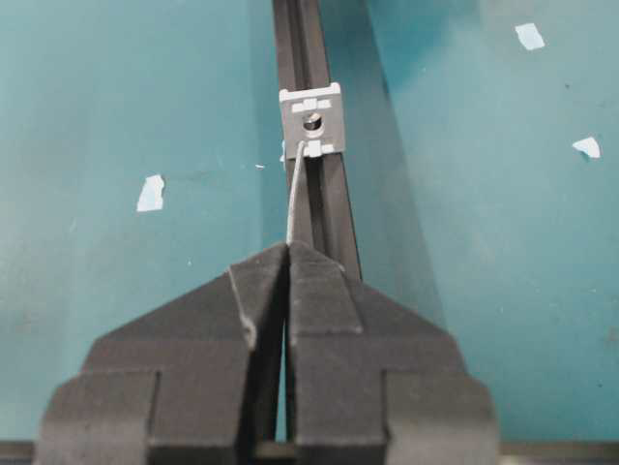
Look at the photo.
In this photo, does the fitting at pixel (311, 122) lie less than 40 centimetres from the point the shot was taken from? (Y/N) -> Y
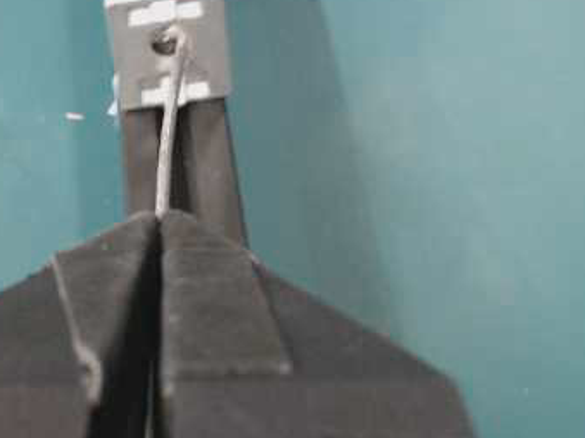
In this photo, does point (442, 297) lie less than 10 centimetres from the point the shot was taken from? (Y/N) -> N
